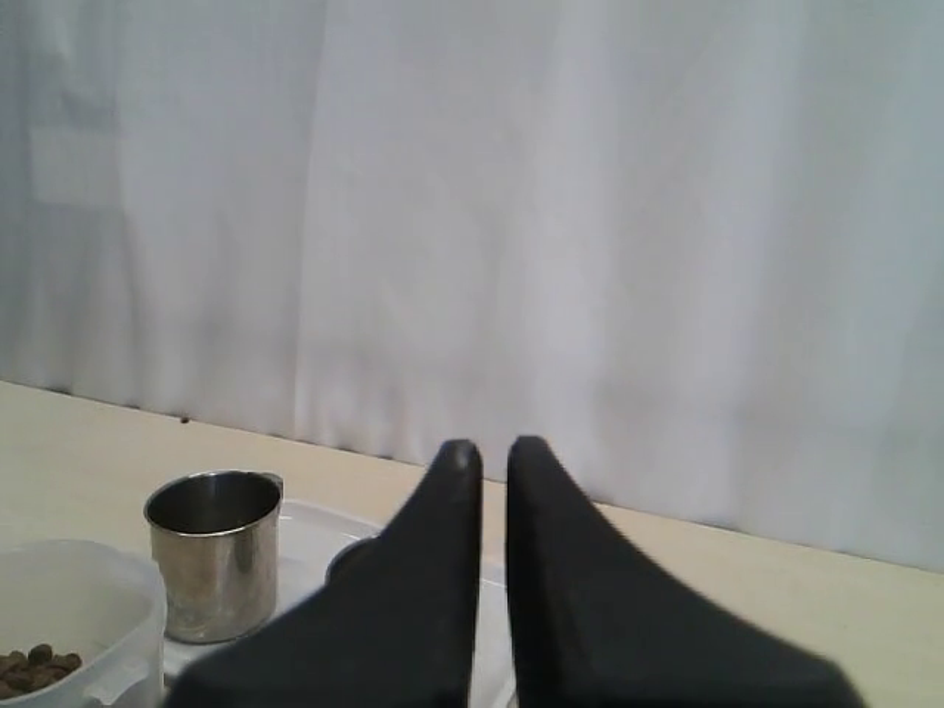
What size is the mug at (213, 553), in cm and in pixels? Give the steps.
Physical span ≈ 11.1 cm
Edge pixels: (213, 471), (213, 642)
Span in the image = 642 − 471 = 171 px
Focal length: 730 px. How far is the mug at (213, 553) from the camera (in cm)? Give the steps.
Depth = focal length × physical span ÷ span in the image = 730 × 11.1 ÷ 171 = 47.4 cm
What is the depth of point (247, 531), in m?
0.455
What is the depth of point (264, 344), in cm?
76.6
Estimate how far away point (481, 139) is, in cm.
63.6
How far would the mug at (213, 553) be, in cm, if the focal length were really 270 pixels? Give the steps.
Depth = focal length × physical span ÷ span in the image = 270 × 11.1 ÷ 171 = 17.5 cm
